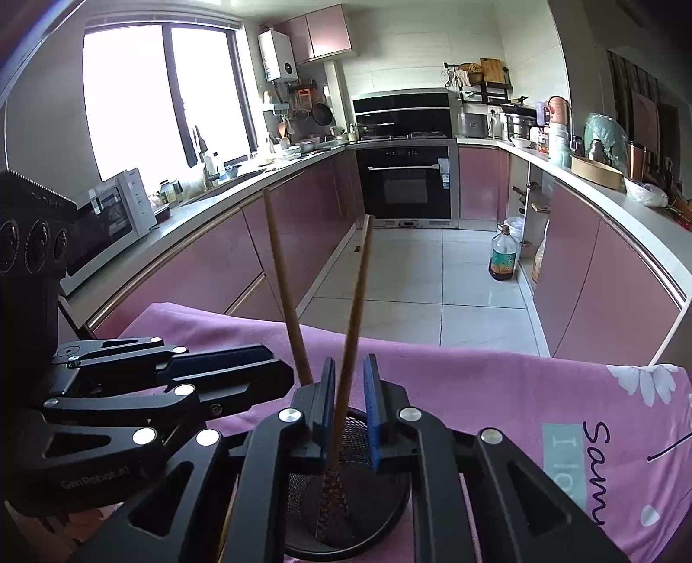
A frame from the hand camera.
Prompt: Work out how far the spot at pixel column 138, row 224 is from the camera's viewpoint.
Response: Roughly 0.637 meters from the viewpoint.

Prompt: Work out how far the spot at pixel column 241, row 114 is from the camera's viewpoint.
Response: Roughly 1.674 meters from the viewpoint.

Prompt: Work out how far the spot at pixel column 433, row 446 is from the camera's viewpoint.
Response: Roughly 0.063 meters from the viewpoint.

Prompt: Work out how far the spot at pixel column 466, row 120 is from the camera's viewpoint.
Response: Roughly 1.576 meters from the viewpoint.

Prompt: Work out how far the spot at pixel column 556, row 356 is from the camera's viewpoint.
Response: Roughly 0.800 meters from the viewpoint.

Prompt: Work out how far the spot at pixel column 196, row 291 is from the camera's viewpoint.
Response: Roughly 0.761 meters from the viewpoint.

